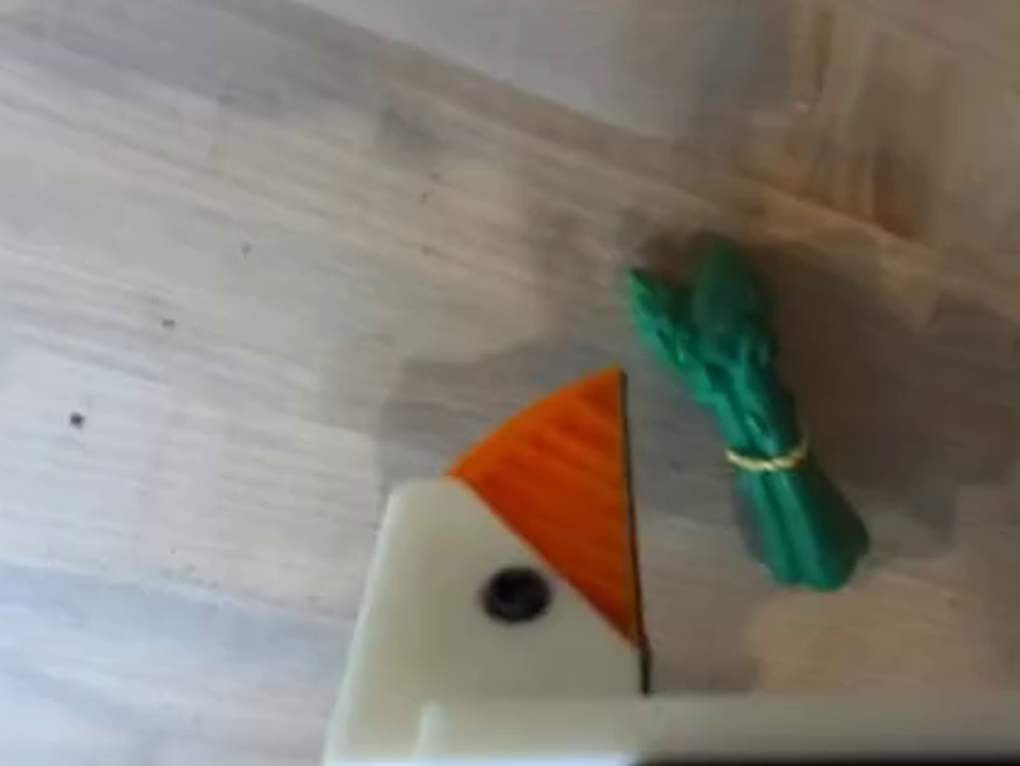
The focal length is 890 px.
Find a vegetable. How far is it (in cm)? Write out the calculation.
Position in the image: (745, 413)
Edge pixels: (685, 276), (832, 590)
Size in pixels = sqrt((832 - 685)**2 + (590 - 276)**2) = 347 px
Real size ~ 8.9 cm
Distance from the camera = focal length * real size / size in pixels = 890 * 8.9 / 347 = 22.8 cm
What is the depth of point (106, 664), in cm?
21.0
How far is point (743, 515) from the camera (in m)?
0.24
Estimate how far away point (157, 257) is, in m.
0.20
